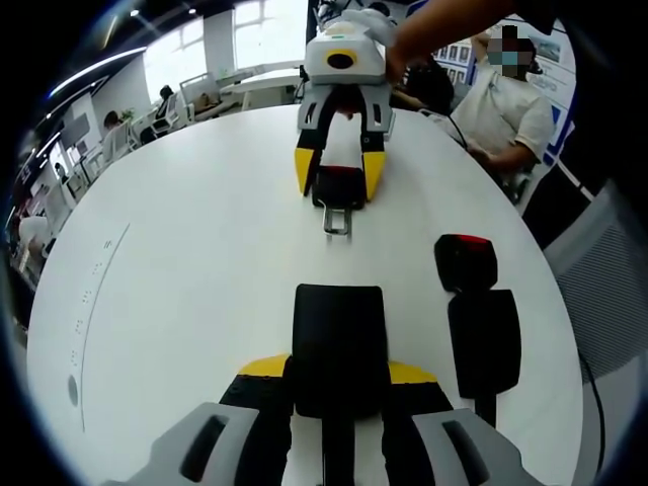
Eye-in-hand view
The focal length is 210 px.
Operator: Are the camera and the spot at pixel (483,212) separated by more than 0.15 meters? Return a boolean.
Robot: True
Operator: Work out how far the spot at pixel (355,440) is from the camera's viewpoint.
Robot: Its depth is about 0.091 meters.
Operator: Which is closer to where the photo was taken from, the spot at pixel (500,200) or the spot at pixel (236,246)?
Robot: The spot at pixel (236,246), it seems.
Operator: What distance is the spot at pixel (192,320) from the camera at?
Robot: 0.132 meters from the camera.
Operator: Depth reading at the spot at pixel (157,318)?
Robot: Around 0.128 meters.
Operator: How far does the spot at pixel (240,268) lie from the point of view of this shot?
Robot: It's 0.160 meters away.
